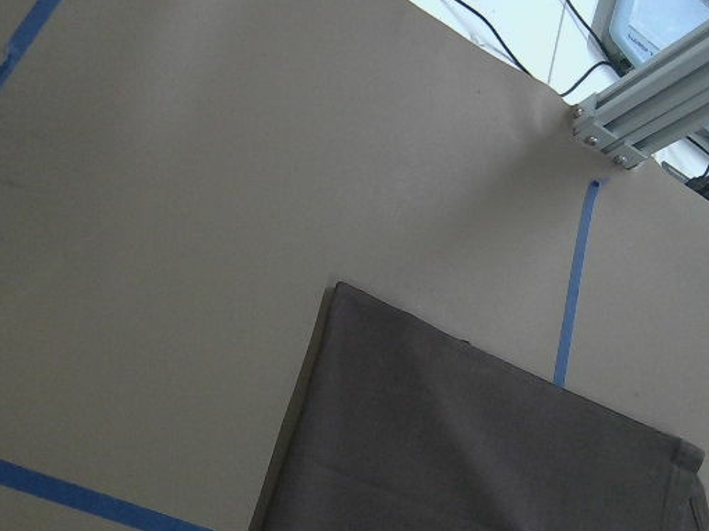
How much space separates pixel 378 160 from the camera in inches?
17.38

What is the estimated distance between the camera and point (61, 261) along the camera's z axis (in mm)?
335

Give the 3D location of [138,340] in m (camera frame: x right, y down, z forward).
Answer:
(-0.114, 0.039, 0.339)

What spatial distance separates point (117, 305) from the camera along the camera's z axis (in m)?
0.340

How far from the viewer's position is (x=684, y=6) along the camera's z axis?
2.664 ft

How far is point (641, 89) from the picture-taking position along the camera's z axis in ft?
1.543

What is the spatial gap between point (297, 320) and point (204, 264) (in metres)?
0.063

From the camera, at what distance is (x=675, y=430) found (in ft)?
1.603

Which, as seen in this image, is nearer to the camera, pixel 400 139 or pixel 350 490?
pixel 350 490

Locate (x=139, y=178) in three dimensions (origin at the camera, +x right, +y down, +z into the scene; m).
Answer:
(-0.121, -0.049, 0.365)

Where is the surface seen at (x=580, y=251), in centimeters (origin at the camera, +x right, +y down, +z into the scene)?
(17.5, -1.1, 50.0)

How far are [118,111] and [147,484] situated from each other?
0.677 feet

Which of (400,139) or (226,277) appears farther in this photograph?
(400,139)

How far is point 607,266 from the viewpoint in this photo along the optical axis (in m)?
0.508

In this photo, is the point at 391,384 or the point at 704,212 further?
the point at 704,212

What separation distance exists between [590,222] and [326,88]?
23.6 cm

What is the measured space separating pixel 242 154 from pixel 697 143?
23.63 inches

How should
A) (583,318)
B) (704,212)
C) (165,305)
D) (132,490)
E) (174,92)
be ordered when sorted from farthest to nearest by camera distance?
(704,212), (583,318), (174,92), (165,305), (132,490)

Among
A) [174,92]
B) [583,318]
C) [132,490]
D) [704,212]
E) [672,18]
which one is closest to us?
[132,490]

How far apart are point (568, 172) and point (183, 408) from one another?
350 mm

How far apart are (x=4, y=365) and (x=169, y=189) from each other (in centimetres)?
12.7

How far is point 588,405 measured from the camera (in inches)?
18.05

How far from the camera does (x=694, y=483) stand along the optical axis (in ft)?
1.578
